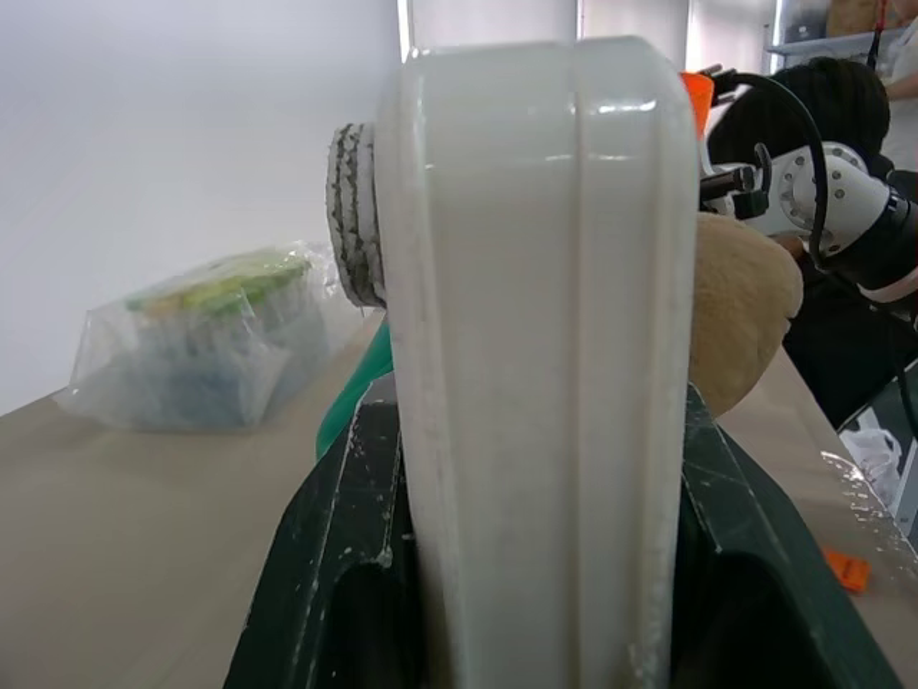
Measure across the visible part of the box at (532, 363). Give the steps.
True span ≈ 3.0 cm
Opposite edges: (395, 363), (687, 363)
Apparent span = 687 - 395 = 292 px
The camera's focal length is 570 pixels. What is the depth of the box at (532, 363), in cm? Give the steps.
Depth = focal length * true span / apparent span = 570 * 3.0 / 292 = 5.9 cm
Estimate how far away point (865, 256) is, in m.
0.346
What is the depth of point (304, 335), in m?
0.602
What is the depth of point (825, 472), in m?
0.422
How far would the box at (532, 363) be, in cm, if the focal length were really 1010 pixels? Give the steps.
Depth = focal length * true span / apparent span = 1010 * 3.0 / 292 = 10.4 cm
